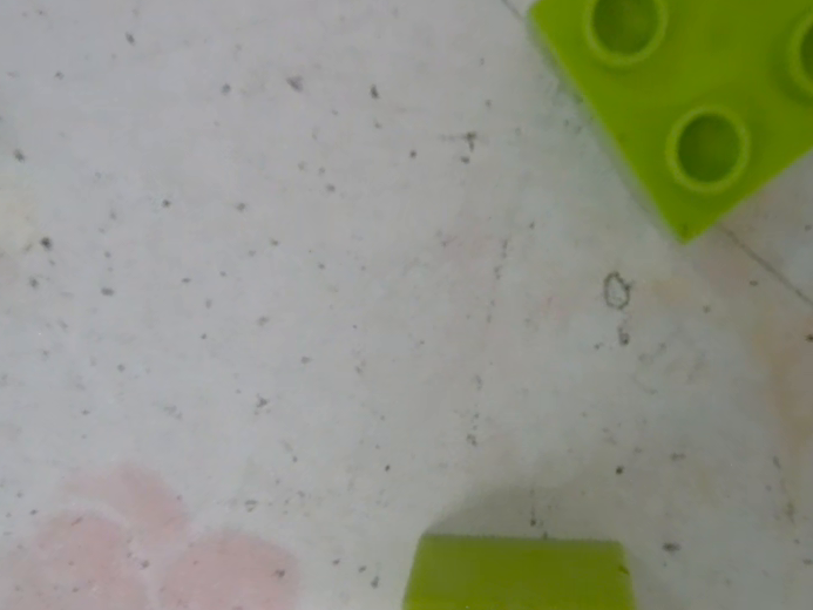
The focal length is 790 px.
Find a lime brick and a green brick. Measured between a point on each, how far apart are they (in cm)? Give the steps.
Lime brick: at (502, 600), depth: about 10.6 cm
Green brick: at (713, 33), depth: about 9.0 cm
Offset in the image plane: about 7.0 cm
Depth offset = 10.6 - 9.0 = 1.6 cm
Total distance = sqrt(offset in the image plane^2 + depth offset^2) = sqrt(7.0^2 + 1.6^2) = 7.2 cm
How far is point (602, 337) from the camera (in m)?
0.117
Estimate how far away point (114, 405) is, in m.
0.120
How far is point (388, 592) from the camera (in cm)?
12.6
